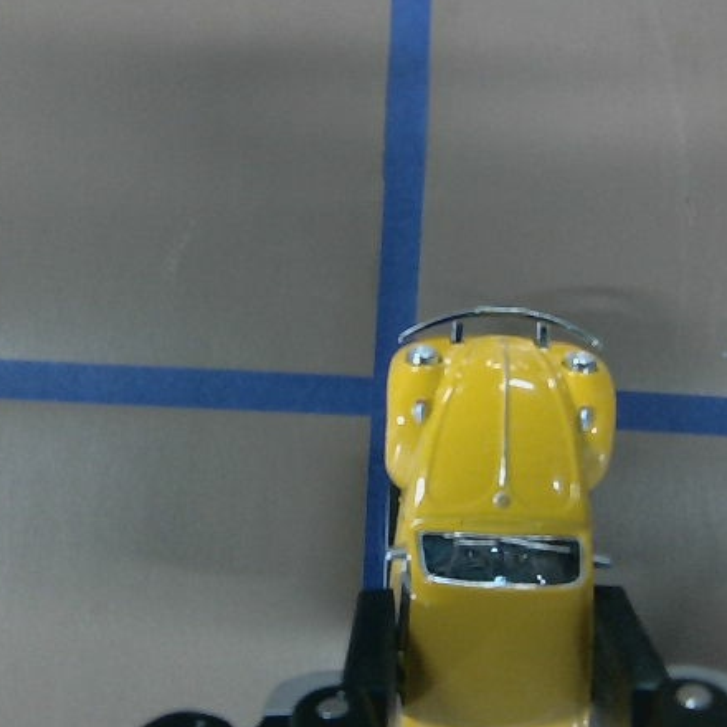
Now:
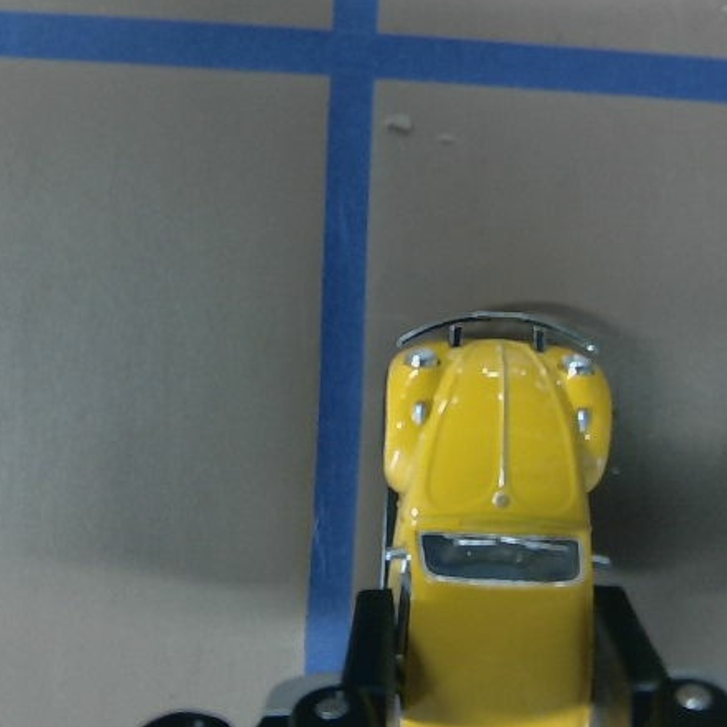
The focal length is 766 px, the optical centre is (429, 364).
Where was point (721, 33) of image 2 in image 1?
[721, 370]
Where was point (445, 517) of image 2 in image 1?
moved
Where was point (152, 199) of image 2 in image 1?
[209, 523]
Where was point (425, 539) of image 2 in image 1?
moved
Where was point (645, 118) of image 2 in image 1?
[654, 446]
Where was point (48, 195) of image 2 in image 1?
[116, 521]
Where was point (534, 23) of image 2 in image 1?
hidden
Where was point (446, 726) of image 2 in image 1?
moved
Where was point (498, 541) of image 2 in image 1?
moved
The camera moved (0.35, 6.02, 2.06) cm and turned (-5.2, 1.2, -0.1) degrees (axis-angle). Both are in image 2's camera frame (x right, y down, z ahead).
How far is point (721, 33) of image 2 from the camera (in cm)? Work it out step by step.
Same point in image 1: (721, 370)
Lens distortion: small
Corrected for the turn = (721, 370) rotated by (5.2, -1.2, 0.1) degrees = (704, 301)
Disparity in y = 301 - 33 = 268 px
Pixels from centre = 301 - 364 = -63 px
Depth = (focal length · move down - pixels from centre · move ahead) / disparity = (766 · 6.02 - (-63) · 2.06) / 268 = (4611.32 - (-129.78)) / 268 = 4741.1 / 268 = 17.7 cm
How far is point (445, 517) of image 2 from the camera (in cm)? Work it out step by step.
Same point in image 1: it moved, so can't triangulate
Depth ≈ 14.3 cm
